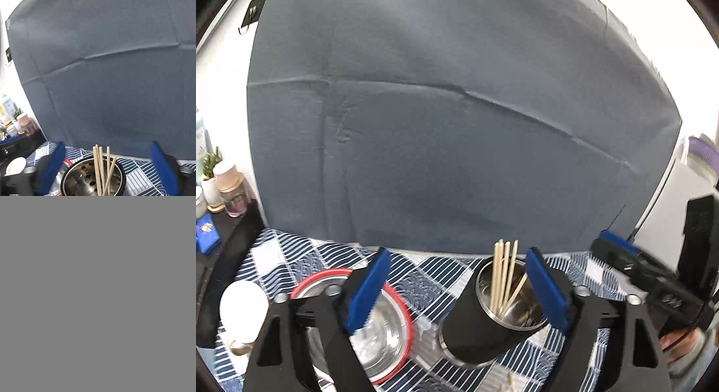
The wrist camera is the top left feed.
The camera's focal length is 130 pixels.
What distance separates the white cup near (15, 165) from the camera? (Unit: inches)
14.7 inches

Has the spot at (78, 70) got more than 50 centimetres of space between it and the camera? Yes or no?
no

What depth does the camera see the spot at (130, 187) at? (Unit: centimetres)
28.4 centimetres

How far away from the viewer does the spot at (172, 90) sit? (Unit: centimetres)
23.6 centimetres

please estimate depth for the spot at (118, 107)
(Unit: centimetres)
31.9 centimetres

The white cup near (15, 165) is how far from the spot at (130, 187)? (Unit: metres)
0.409 metres

